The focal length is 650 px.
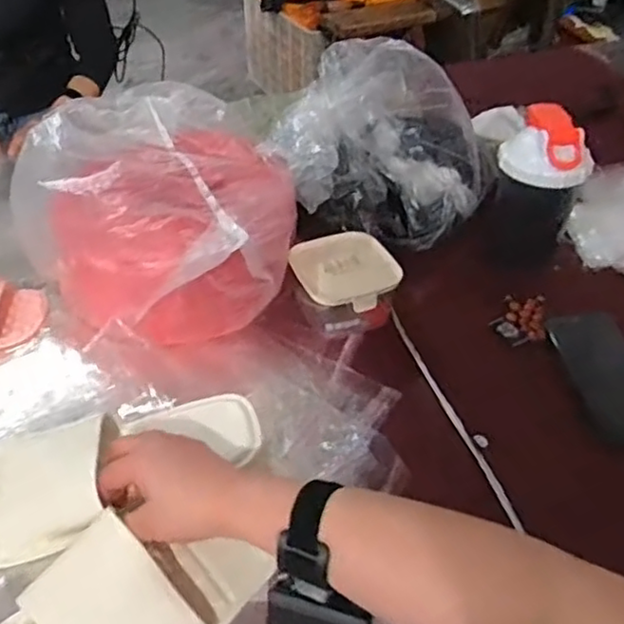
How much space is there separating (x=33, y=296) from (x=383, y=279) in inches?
16.43

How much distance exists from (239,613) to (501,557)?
0.753 feet

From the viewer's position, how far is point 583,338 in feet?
2.538

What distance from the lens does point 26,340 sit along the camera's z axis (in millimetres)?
717

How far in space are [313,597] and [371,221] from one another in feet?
1.621

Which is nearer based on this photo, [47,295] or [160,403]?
[160,403]

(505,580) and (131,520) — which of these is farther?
(131,520)

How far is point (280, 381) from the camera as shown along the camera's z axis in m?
0.685

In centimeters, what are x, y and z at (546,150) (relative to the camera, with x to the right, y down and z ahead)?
(26.4, -18.5, 74.4)

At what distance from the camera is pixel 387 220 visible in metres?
0.872

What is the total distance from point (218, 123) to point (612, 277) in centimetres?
53.3

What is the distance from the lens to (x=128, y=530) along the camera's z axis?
50.1 cm

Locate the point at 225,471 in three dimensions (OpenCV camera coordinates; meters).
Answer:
(-0.066, 0.117, 0.503)

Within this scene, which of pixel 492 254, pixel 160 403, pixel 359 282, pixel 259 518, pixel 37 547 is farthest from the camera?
pixel 492 254

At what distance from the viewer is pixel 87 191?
0.696 m

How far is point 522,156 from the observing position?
77.3 cm

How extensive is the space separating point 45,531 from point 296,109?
0.586 meters

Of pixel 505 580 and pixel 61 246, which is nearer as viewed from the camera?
pixel 505 580

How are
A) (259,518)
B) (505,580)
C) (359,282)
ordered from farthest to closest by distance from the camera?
(359,282) → (259,518) → (505,580)

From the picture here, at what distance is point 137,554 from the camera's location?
1.629 feet

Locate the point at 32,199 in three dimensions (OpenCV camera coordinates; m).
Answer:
(-0.325, -0.130, 0.725)

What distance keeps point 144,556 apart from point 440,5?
2.492 meters

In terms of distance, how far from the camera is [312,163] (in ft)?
2.630
